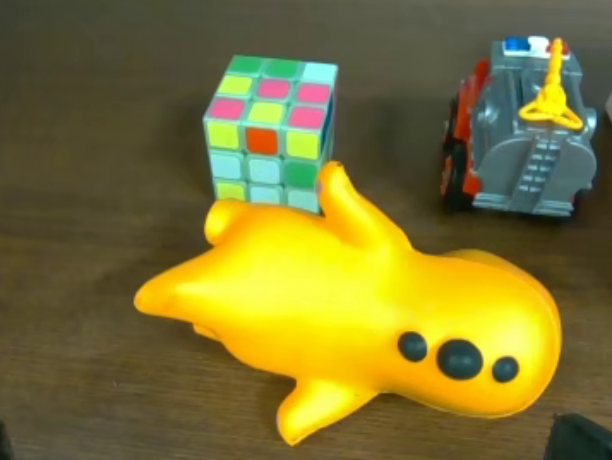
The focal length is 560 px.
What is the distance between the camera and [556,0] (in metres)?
0.45

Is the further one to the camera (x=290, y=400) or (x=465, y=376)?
(x=290, y=400)

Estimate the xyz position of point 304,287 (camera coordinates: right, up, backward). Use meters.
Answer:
(-0.001, -0.020, -0.191)

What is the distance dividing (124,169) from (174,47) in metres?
0.13

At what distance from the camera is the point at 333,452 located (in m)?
0.21

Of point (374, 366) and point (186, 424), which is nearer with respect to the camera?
point (374, 366)

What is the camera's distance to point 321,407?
0.20 m

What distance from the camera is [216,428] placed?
215 mm

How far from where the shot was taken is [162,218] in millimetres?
289

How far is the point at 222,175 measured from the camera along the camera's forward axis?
279 mm

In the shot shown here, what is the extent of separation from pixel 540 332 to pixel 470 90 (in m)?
0.15

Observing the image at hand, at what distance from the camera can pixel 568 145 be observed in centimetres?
22.9

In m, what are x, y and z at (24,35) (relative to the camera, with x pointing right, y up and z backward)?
(-0.212, 0.147, -0.415)

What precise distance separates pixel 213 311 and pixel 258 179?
10.0 cm

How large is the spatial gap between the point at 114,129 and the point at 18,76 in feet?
0.33

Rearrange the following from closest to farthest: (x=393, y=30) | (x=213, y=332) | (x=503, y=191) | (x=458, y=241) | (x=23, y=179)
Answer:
(x=213, y=332), (x=503, y=191), (x=458, y=241), (x=23, y=179), (x=393, y=30)

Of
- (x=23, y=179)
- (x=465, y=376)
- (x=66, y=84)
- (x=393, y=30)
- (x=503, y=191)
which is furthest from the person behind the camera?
(x=393, y=30)

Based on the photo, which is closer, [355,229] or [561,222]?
[355,229]

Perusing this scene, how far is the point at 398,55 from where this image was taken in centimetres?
39.4

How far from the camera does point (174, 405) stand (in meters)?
0.22

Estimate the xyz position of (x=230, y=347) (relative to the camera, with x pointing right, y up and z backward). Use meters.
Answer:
(-0.029, -0.044, -0.208)

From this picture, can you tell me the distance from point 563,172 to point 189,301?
0.538 ft

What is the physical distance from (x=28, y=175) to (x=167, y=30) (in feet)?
0.56
